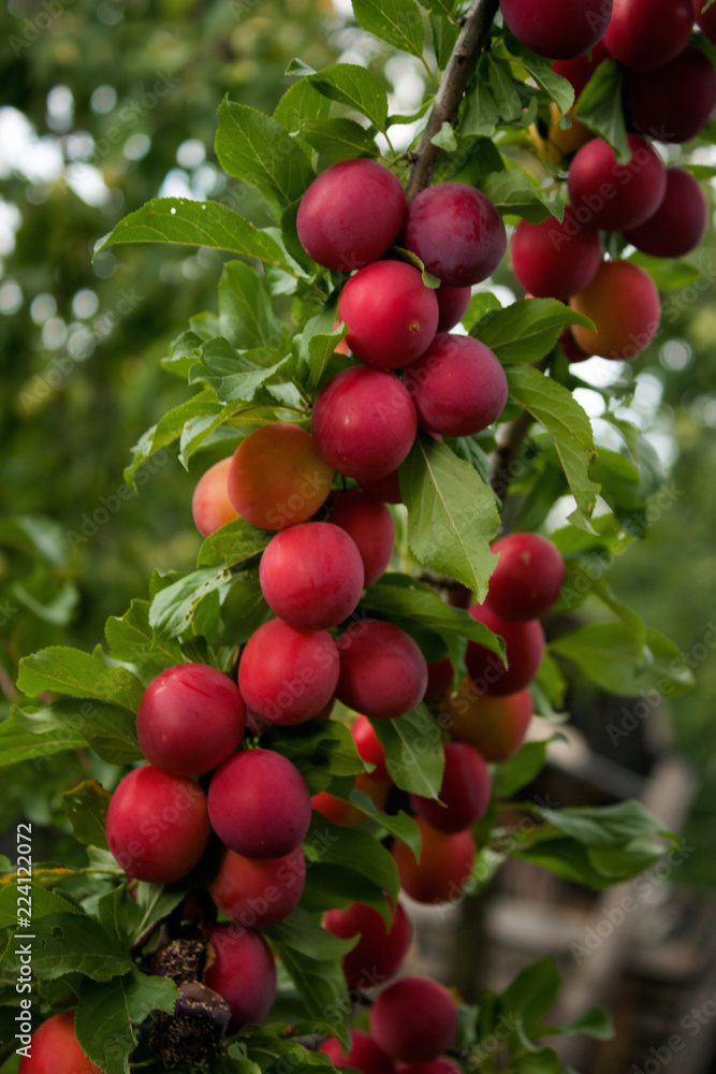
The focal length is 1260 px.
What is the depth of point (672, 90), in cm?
42.6
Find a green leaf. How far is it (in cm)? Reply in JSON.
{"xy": [195, 230], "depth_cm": 39.3}
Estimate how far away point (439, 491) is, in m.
0.38
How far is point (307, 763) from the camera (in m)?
0.39
